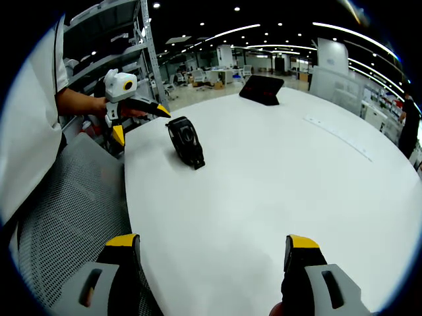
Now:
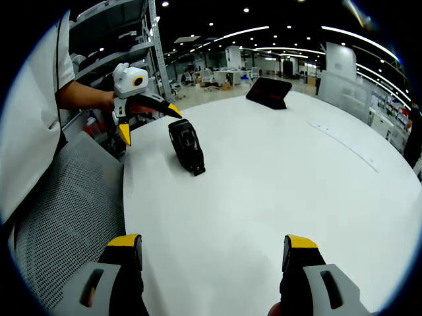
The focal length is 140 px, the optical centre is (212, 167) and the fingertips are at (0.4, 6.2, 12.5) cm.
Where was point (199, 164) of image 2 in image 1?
[199, 158]
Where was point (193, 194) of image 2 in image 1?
[192, 190]
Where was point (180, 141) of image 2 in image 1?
[180, 137]
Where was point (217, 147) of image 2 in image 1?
[214, 143]
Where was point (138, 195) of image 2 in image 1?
[139, 192]
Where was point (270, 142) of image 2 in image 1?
[265, 136]
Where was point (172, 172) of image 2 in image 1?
[172, 167]
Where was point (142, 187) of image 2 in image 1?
[144, 183]
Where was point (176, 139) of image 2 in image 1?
[176, 136]
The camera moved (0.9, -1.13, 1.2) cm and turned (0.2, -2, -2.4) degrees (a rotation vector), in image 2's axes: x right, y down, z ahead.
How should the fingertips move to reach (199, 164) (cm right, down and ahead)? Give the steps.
Same point in image 1: (199, 158)
Lens distortion: small
Without the rotation = (199, 158) rotated by (-0.2, 2, 2.4) degrees = (204, 158)
Disparity in y = 158 - 164 = -6 px, too small to triangulate
Depth ≈ 26.1 cm
Right of the camera = (x - centre x) × depth / focal length = (199 - 212) × 26.1 / 140 = -2.4 cm
Down from the camera = (y - centre y) × depth / focal length = (164 - 167) × 26.1 / 140 = -0.6 cm
From the fingertips = (right, down, depth) - fingertips = (-2.4, -0.6, 26.1) - (0.4, 6.2, 12.5) = (-2.8, -6.8, 13.6) cm
Would closing now pinch that exact spot? no
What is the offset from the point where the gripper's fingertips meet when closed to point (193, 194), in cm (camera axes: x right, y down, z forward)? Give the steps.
Same point in image 1: (192, 190)
Lens distortion: small
Without the rotation = (192, 190) rotated by (-0.2, 2, 2.4) degrees = (196, 190)
Disparity in y = 190 - 194 = -4 px, too small to triangulate
Depth ≈ 21.9 cm
Right of the camera = (x - centre x) × depth / focal length = (193 - 212) × 21.9 / 140 = -3.0 cm
Down from the camera = (y - centre y) × depth / focal length = (194 - 167) × 21.9 / 140 = 4.2 cm
From the fingertips = (right, down, depth) - fingertips = (-3.0, 4.2, 21.9) - (0.4, 6.2, 12.5) = (-3.4, -2.0, 9.4) cm
Would closing now pinch that exact spot? no
